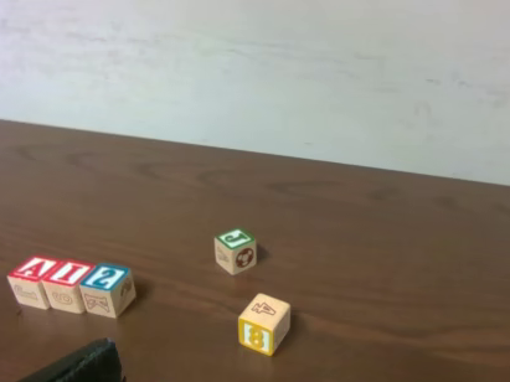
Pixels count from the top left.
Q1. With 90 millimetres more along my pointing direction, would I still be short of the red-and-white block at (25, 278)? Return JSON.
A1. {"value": true}

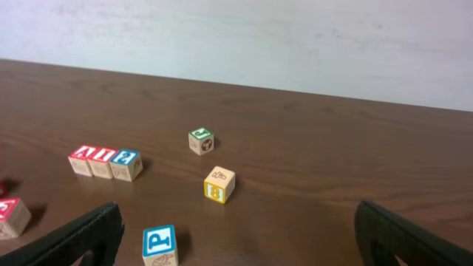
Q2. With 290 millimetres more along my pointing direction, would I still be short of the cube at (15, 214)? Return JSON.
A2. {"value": false}

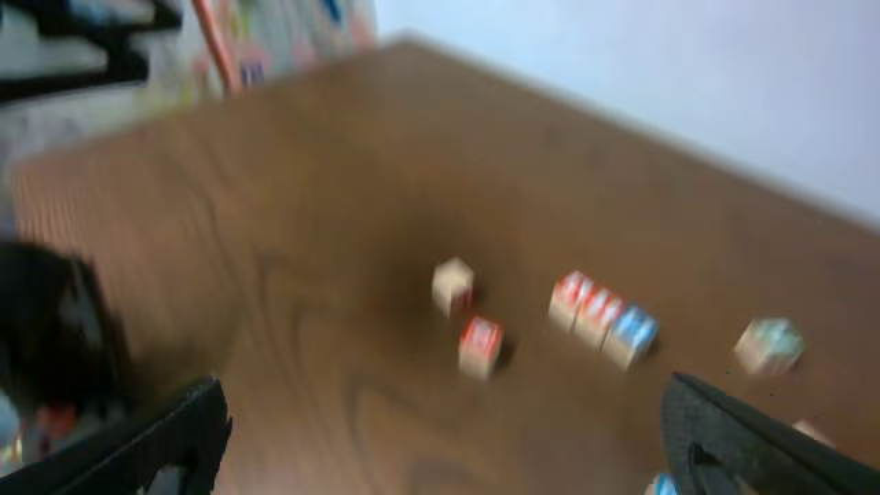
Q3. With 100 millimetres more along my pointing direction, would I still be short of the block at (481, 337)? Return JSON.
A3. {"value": true}

